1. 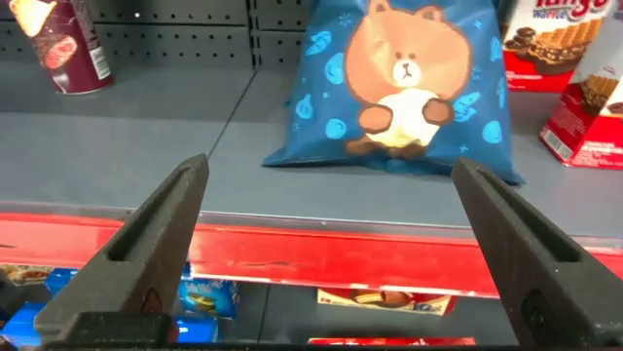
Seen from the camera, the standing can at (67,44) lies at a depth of 13.8 inches.
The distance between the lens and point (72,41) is 13.8 inches.
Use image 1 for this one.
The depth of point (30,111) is 13.8 inches.
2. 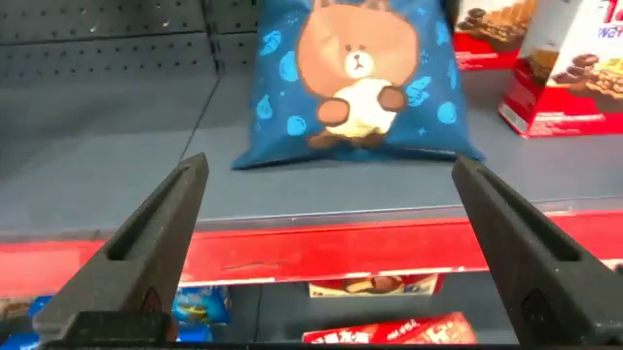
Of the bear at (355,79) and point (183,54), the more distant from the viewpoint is point (183,54).
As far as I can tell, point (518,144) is 11.1 inches from the camera.
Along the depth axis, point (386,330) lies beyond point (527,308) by 15.4 inches.
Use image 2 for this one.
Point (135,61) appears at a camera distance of 18.7 inches.
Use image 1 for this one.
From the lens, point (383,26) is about 8.6 inches away.
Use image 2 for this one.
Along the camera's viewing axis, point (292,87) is 9.2 inches out.
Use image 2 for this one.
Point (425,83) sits 9.0 inches from the camera.
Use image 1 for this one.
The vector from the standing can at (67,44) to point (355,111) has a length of 13.3 inches.
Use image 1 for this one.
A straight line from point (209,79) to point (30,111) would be 7.9 inches long.
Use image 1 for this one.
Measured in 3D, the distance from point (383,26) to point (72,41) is 13.5 inches.
